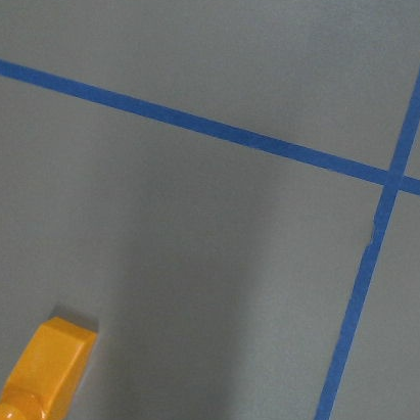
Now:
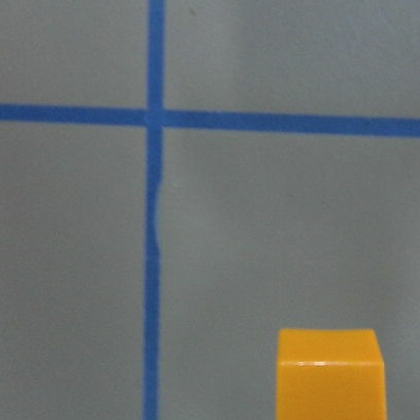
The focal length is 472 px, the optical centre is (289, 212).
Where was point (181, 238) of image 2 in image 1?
out of view
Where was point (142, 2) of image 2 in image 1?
out of view
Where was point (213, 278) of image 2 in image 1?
out of view
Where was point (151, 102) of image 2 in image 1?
out of view
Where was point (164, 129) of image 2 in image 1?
out of view
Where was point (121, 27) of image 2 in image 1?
out of view
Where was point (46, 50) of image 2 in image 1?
out of view
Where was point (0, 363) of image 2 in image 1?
out of view
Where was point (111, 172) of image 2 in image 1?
out of view
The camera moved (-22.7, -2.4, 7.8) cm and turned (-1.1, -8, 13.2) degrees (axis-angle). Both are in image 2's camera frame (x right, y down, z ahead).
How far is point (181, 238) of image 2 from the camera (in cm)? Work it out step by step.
Same point in image 1: out of view, so can't triangulate
Depth ≈ 27.8 cm
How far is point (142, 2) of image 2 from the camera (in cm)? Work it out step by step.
Same point in image 1: out of view, so can't triangulate
Depth ≈ 26.9 cm
